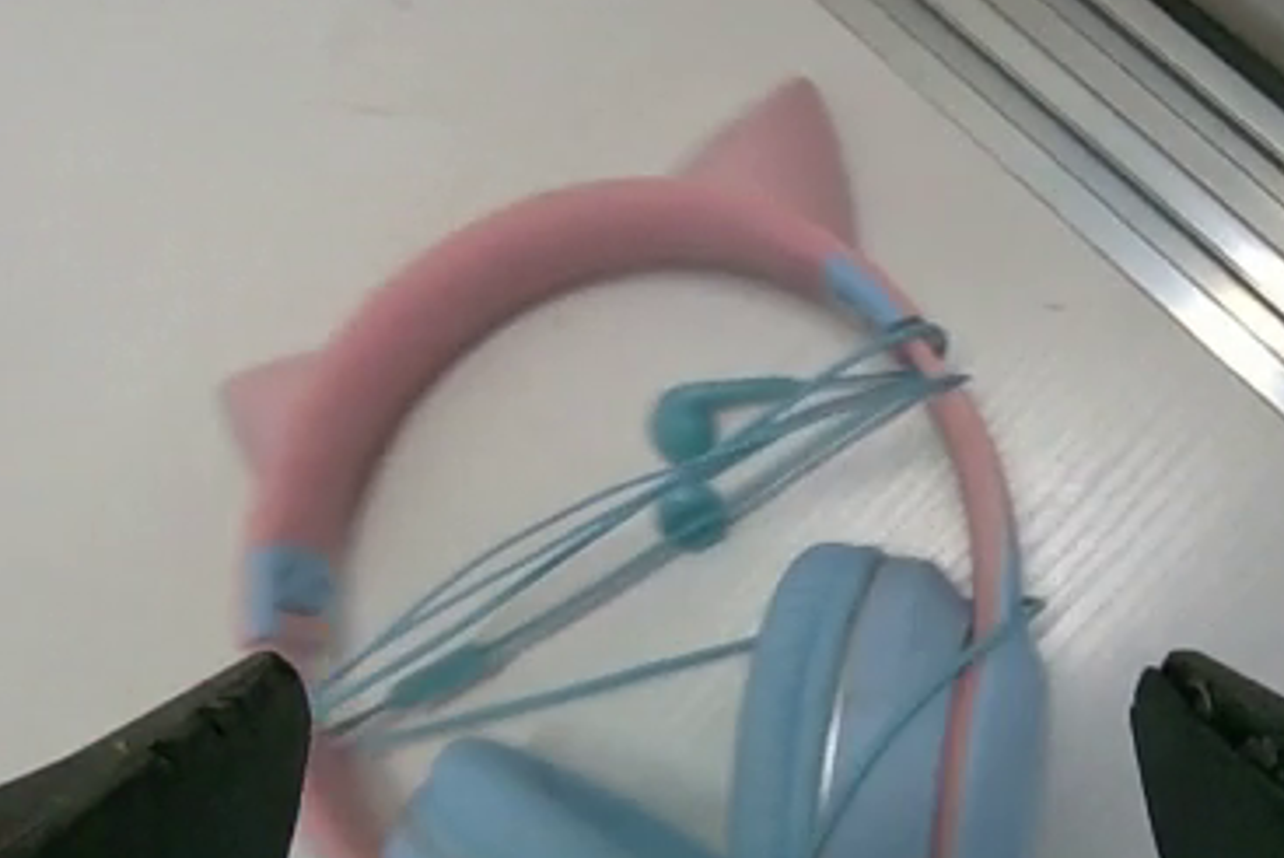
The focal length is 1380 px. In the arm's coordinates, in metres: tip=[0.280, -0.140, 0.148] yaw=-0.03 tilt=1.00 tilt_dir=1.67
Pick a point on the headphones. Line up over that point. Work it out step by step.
Headphones: pixel (897, 772)
Going straight down, the gripper lands at: (834, 674)
Gap right in the image ≈ 0.011 m
Gap up in the image ≈ -0.017 m
Image right, in the arm's axes = (cos(yaw), sin(yaw)) = (cos(-0.03), sin(-0.03)) = (1.000, -0.030)
Image up, in the arm's axes = (-sin(yaw), cos(yaw)) = (0.030, 1.000)
Move = gap right × image right + gap up × image up = 0.011 × (1.000, -0.030) + (-0.017) × (0.030, 1.000) = (0.010, -0.017) m
Goal = tip + move = (0.280, -0.140) + (0.010, -0.017) = (0.290, -0.157) m
Length of the move = √(0.010² + (-0.017)²) = 0.01972 m
Lined up to begin with (within 0.02 m)? 0.01972 < 0.02, so yes
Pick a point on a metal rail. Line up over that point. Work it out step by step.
Metal rail: pixel (1282, 246)
Going straight down, the gripper lands at: (834, 674)
Gap right in the image ≈ 0.093 m
Gap up in the image ≈ 0.095 m
Image right, in the arm's axes = (cos(yaw), sin(yaw)) = (cos(-0.03), sin(-0.03)) = (1.000, -0.030)
Image up, in the arm's axes = (-sin(yaw), cos(yaw)) = (0.030, 1.000)
Move = gap right × image right + gap up × image up = 0.093 × (1.000, -0.030) + 0.095 × (0.030, 1.000) = (0.096, 0.092) m
Goal = tip + move = (0.280, -0.140) + (0.096, 0.092) = (0.376, -0.048) m
Length of the move = √(0.096² + 0.092²) = 0.133 m
Lined up to begin with (within 0.02 m)? 0.133 ≥ 0.02, so no
